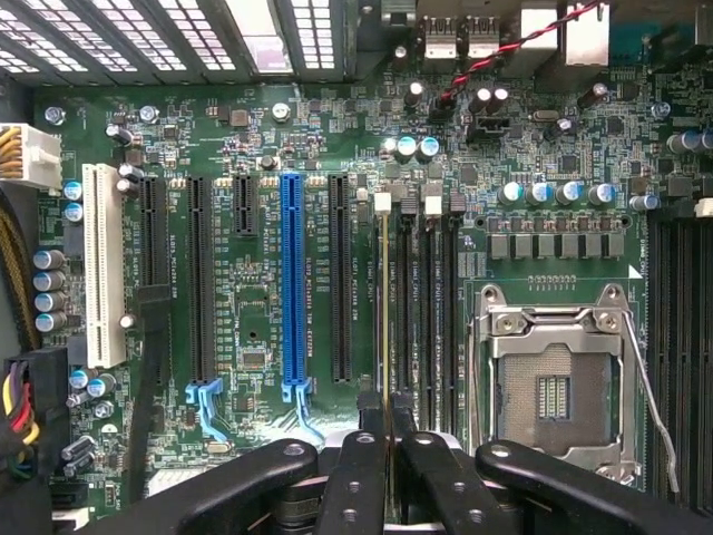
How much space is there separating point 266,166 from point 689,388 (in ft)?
0.70

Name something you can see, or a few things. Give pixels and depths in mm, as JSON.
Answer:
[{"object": "square metal processor socket", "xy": [554, 385], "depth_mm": 197}, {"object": "long thin green circuit-board stick", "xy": [386, 333], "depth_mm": 179}]

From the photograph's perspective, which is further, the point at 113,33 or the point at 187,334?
the point at 187,334

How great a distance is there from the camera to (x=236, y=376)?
19.8 centimetres

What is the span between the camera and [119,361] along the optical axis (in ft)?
0.62

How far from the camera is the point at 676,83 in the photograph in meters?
0.20

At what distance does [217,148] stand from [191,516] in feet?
0.52

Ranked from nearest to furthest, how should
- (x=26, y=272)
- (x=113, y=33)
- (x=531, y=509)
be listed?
(x=531, y=509), (x=113, y=33), (x=26, y=272)

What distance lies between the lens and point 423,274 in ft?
0.64

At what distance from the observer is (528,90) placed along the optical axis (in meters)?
0.20

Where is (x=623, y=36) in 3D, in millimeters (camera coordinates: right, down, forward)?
(114, -101, 185)

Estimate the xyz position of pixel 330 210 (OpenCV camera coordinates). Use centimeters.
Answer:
(-1.1, -2.7, 19.2)

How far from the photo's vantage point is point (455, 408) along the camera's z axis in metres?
0.20

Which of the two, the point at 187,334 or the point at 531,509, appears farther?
the point at 187,334

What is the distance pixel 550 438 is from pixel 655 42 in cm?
18.2

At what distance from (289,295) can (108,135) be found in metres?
0.10

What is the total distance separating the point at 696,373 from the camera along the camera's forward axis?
0.20m

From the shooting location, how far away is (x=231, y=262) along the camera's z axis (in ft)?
0.64
